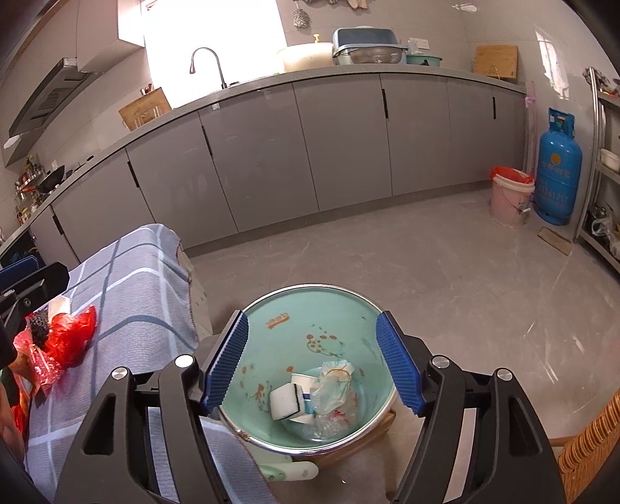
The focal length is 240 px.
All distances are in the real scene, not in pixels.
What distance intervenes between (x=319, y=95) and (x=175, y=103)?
1028mm

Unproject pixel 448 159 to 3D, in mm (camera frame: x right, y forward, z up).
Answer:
(779, 1112, 539)

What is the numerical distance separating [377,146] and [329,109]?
0.964 ft

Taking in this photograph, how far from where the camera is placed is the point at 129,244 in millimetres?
357

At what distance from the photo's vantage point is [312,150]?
101.4 centimetres

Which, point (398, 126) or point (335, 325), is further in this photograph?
point (398, 126)

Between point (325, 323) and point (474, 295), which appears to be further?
point (474, 295)

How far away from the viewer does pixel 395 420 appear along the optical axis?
444mm

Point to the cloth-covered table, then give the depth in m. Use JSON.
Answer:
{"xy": [147, 294], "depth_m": 0.230}

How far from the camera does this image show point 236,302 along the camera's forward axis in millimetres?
907

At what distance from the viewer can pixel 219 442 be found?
14.2 centimetres

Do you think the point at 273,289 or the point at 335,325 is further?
the point at 273,289

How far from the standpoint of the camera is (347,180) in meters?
1.124

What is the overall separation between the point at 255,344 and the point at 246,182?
890 mm

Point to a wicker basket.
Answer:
[589,446]

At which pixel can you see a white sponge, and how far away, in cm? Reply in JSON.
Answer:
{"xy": [285, 401], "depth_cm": 33.0}

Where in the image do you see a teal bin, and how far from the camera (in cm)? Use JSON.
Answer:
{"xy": [310, 309], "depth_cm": 34.6}

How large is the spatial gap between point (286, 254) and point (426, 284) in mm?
620

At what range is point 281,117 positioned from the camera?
0.907 m

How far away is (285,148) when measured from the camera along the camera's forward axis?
0.990 m

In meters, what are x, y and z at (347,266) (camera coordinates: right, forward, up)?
(0.149, 0.954, -0.046)
